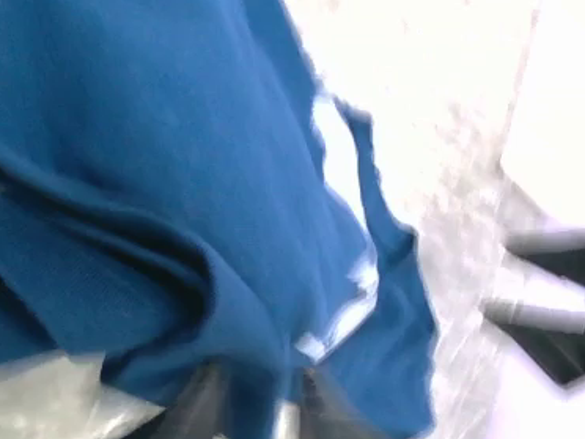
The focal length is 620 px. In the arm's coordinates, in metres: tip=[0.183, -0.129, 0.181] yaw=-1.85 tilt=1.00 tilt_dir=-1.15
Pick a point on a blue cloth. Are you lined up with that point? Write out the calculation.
Blue cloth: pixel (115, 70)
Spot straight below the gripper: (182, 348)
Error right in the image ≈ 0.013 m, after correcting for the viewing angle (in raw pixels, the point is left of the landing spot)
Error up in the image ≈ 0.072 m
Image right, in the arm's axes = (cos(yaw), sin(yaw)) = (cos(-1.85), sin(-1.85)) = (-0.276, -0.961)
Image up, in the arm's axes = (-sin(yaw), cos(yaw)) = (0.961, -0.276)
Move = error right × image right + error up × image up = 0.013 × (-0.276, -0.961) + 0.072 × (0.961, -0.276) = (0.066, -0.032) m
Goal = tip + move = (0.183, -0.129) + (0.066, -0.032) = (0.249, -0.161) m
Length of the move = √(0.066² + (-0.032)²) = 0.073 m
Lined up (within 0.02 m)? 0.073 ≥ 0.02, so no
